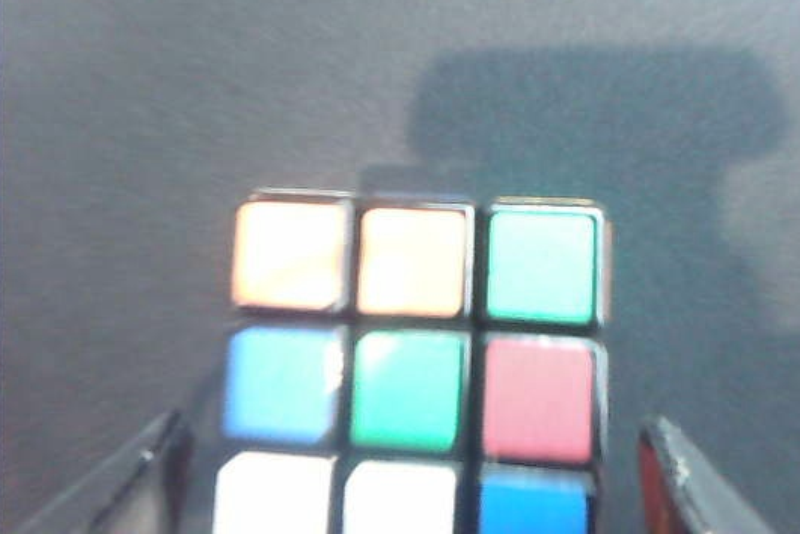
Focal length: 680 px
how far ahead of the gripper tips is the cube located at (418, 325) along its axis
0.5in
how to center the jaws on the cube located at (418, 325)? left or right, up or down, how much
left by 0.0in; up by 0.4in
